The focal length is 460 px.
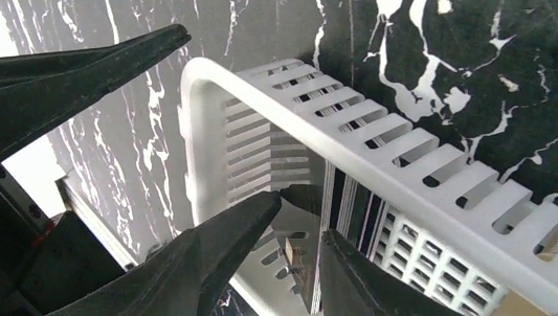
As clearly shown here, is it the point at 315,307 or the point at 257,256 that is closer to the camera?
the point at 315,307

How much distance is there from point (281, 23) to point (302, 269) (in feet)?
0.325

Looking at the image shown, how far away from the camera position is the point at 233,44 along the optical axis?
0.202 meters

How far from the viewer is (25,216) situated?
6.61 inches

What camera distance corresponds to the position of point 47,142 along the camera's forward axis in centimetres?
66.0

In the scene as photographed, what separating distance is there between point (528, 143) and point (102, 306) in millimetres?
109

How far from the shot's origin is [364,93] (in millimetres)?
154

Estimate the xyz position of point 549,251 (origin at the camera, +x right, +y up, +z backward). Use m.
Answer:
(0.061, -0.021, -0.104)

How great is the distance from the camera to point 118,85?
0.139m

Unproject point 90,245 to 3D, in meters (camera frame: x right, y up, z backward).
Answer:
(-0.080, -0.037, -0.187)

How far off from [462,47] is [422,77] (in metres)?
0.015

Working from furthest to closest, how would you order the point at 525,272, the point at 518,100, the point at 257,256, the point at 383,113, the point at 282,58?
the point at 257,256 > the point at 282,58 > the point at 383,113 > the point at 518,100 > the point at 525,272

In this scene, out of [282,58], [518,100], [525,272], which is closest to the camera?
[525,272]

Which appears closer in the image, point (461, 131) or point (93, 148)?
point (461, 131)

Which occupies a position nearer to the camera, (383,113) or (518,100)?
(518,100)

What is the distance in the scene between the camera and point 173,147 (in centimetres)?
30.0

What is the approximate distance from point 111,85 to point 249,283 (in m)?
0.106

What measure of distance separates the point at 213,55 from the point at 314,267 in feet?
0.359

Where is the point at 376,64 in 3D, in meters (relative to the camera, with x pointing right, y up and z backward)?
(0.031, 0.030, -0.146)

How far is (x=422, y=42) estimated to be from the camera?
0.131 meters

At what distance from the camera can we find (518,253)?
0.096 metres

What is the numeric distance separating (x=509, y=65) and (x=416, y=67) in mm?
27

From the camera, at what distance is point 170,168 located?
12.59 inches
